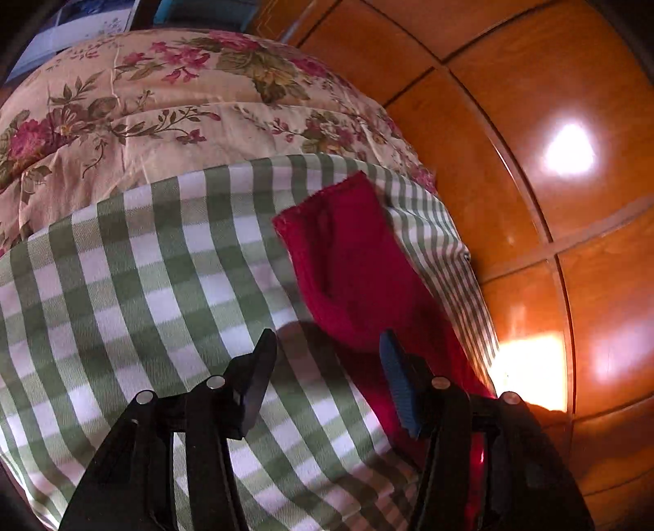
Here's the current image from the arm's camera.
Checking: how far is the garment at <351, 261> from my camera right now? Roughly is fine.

approx. 16 cm

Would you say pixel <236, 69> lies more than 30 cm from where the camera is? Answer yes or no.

no

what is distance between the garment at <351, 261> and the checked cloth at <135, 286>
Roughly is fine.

approx. 12 cm

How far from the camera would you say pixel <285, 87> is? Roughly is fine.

approx. 16 cm

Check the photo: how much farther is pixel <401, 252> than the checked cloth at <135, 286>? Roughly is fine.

approx. 11 cm

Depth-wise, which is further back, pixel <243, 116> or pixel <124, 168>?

pixel <243, 116>

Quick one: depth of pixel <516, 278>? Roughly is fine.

approx. 34 cm

